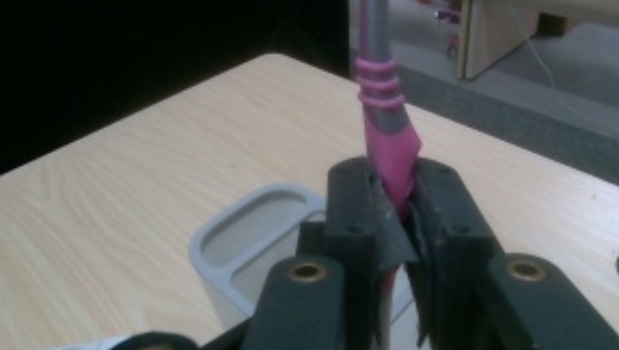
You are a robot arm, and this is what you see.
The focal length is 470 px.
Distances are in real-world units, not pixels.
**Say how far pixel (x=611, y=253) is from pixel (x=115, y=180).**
That's roughly 18.0 in.

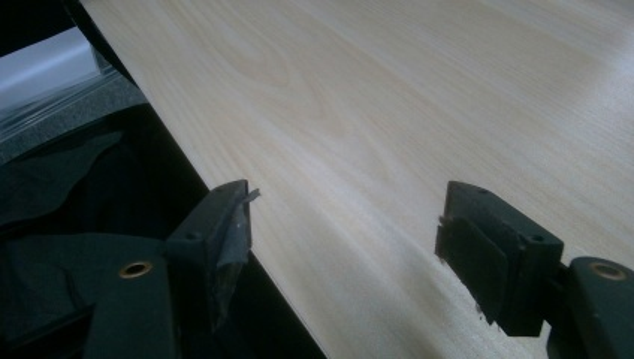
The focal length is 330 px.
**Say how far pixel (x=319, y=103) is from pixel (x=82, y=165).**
That's roughly 8.5 in.

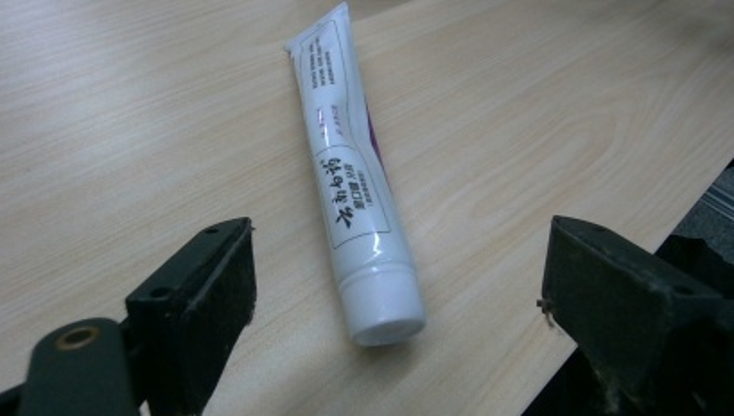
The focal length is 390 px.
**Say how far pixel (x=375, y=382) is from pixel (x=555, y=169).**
That's roughly 5.7 in.

